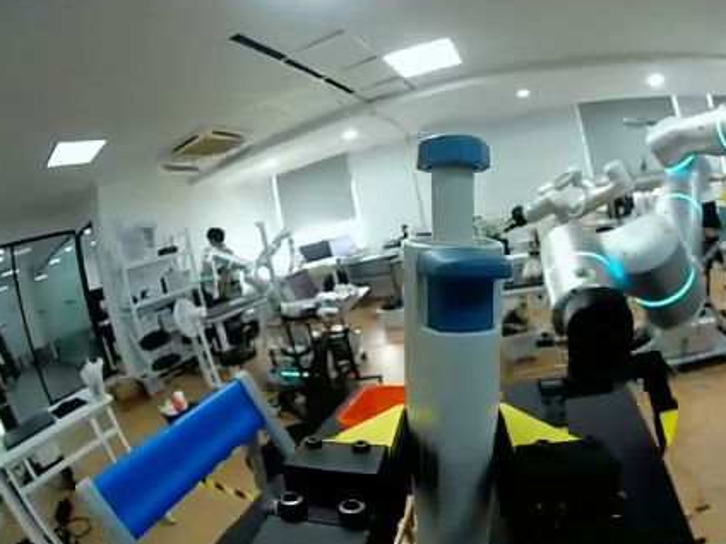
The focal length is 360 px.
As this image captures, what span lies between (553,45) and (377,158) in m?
3.327

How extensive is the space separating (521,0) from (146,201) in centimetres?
493.6

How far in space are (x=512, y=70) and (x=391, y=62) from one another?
4.441ft

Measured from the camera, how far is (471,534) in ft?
0.252

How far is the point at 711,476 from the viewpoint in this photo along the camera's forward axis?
2.471ft

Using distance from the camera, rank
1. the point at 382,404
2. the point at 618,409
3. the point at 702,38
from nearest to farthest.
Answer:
the point at 618,409 < the point at 382,404 < the point at 702,38

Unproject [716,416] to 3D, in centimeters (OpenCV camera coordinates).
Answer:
(166.0, 74.3, 102.5)

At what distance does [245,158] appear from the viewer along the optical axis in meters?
4.592

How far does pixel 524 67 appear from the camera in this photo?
3067 millimetres

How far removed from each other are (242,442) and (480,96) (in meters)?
4.375

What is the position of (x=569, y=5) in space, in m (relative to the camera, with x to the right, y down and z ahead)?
(1.393, -2.044, 1.850)

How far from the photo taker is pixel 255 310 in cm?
349.0

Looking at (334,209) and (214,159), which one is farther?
(334,209)

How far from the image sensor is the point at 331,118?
4035 mm

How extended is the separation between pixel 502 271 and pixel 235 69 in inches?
119.41

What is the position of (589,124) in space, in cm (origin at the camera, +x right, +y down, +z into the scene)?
(314.6, -219.5, 416.8)

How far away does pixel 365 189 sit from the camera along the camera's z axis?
5672mm

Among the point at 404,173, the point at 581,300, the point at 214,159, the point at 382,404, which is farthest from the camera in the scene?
the point at 404,173

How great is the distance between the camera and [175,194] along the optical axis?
4.858m

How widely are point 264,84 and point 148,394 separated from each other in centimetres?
342.0

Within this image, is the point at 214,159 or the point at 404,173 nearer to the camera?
the point at 214,159

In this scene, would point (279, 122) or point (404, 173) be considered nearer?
point (279, 122)

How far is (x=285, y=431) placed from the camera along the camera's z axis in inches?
18.68
